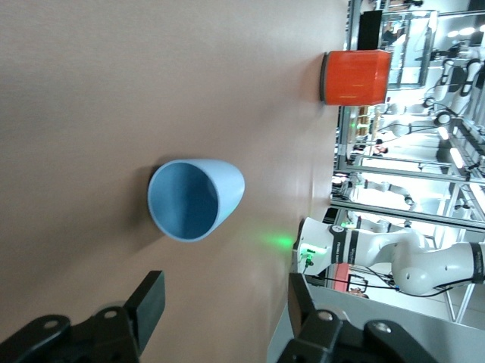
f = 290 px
Quick sanity check: is the light-blue cup at (194,193) closer than 34 centimeters to the end effector tips? Return a boolean.
Answer: True
